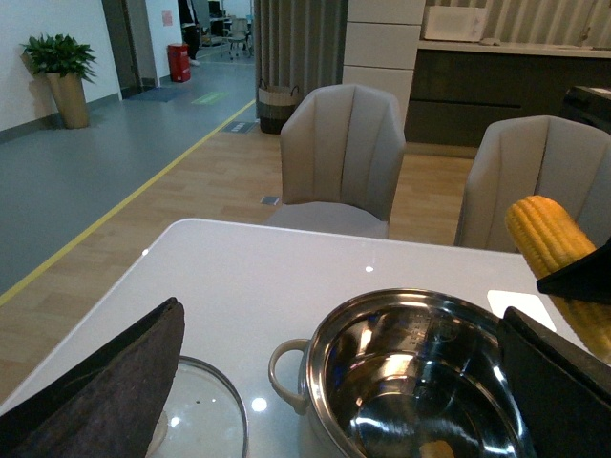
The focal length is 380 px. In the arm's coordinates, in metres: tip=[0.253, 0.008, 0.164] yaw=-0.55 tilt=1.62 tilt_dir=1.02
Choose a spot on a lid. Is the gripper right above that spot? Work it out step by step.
Lid: pixel (204, 425)
Going straight down, the gripper lands: below the picture
Gap right in the picture ≈ -0.115 m
Gap up in the picture ≈ 0.211 m
Picture right, in the arm's axes = (cos(yaw), sin(yaw)) = (cos(-0.55), sin(-0.55)) = (0.853, -0.523)
Picture up, in the arm's axes = (-sin(yaw), cos(yaw)) = (0.523, 0.853)
Move = gap right * picture right + gap up * picture up = -0.115 * (0.853, -0.523) + 0.211 * (0.523, 0.853) = (0.012, 0.240) m
Target = tip + move = (0.253, 0.008) + (0.012, 0.240) = (0.265, 0.248) m
Length of the move = sqrt(0.012^2 + 0.240^2) = 0.240 m
Lined up (within 0.02 m)? 0.240 >= 0.02, so no
